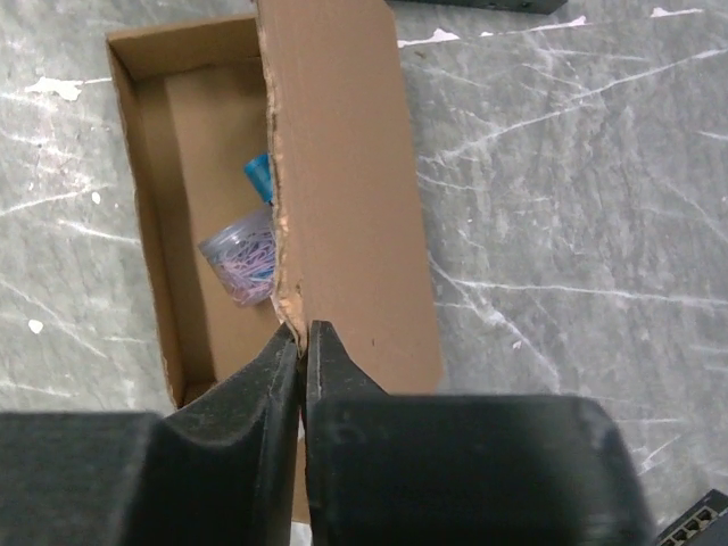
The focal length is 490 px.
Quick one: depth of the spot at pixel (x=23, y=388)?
13.9 inches
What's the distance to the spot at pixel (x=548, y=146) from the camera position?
16.7 inches
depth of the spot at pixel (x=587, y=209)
17.2 inches
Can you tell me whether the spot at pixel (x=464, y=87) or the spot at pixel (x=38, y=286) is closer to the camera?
the spot at pixel (x=38, y=286)
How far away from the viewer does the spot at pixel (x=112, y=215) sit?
14.0 inches
